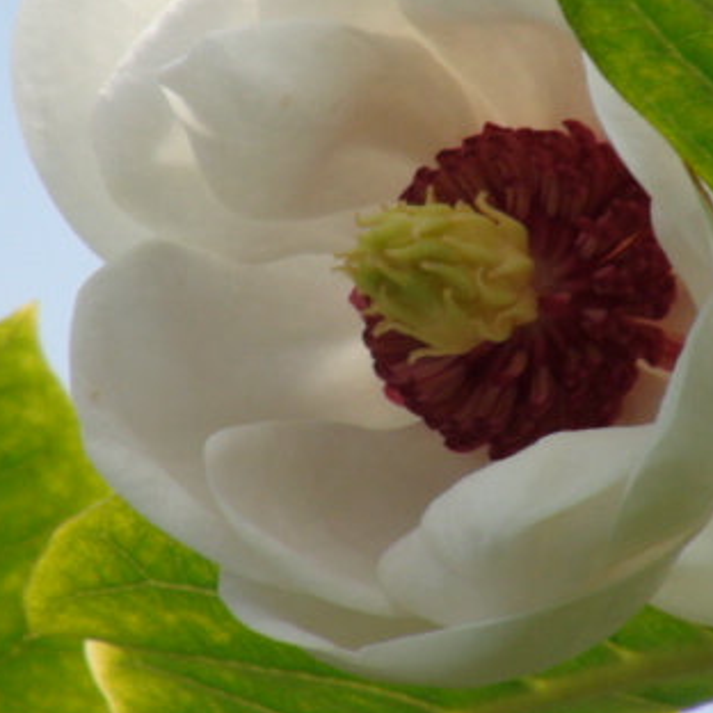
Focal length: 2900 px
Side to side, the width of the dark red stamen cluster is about 3.4 cm.
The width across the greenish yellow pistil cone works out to 1.6 cm.
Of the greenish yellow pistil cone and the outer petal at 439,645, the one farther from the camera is the greenish yellow pistil cone.
